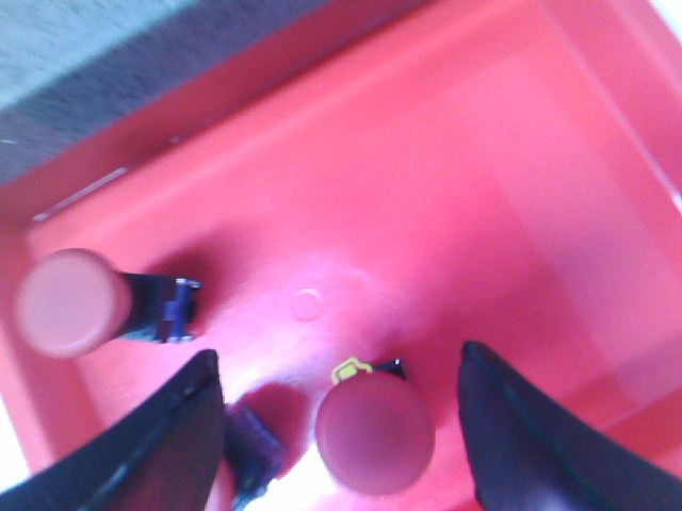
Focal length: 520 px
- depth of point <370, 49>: 0.260 meters
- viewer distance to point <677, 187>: 0.232 meters
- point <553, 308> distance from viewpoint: 0.232 meters
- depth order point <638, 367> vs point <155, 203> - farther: point <155, 203>
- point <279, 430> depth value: 0.239 meters
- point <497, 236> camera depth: 0.239 meters
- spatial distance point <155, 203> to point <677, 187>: 0.242 meters
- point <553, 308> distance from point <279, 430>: 0.134 meters
